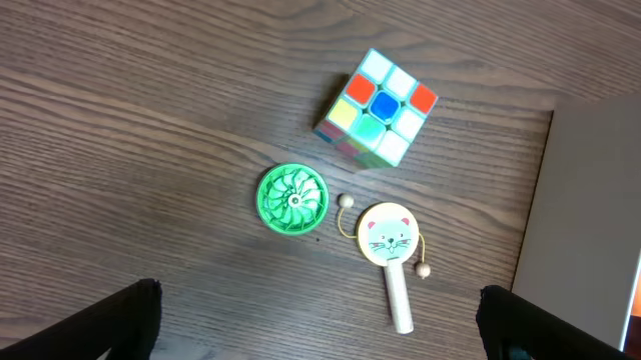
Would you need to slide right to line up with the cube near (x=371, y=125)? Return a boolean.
true
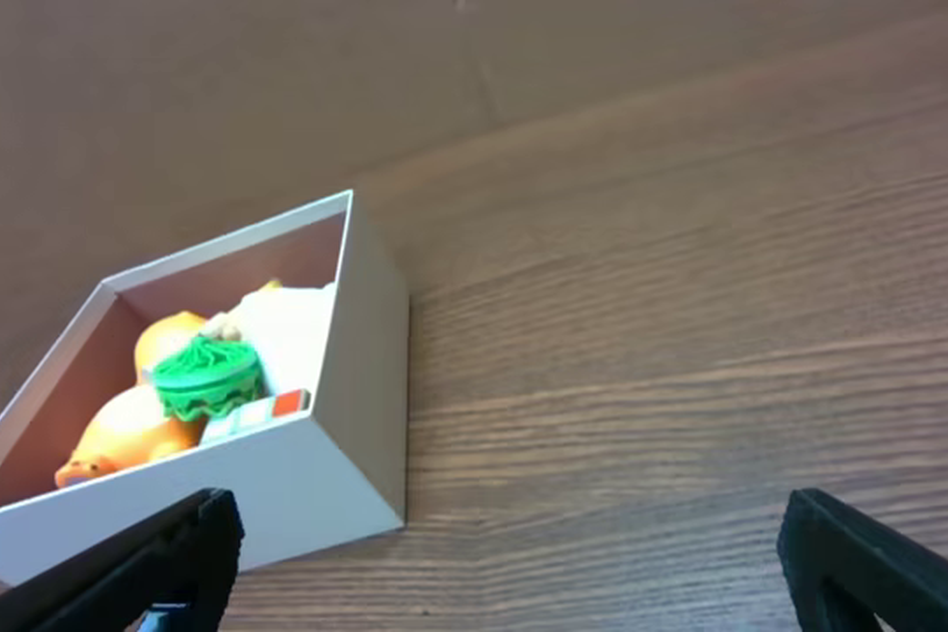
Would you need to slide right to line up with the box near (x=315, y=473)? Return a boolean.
false
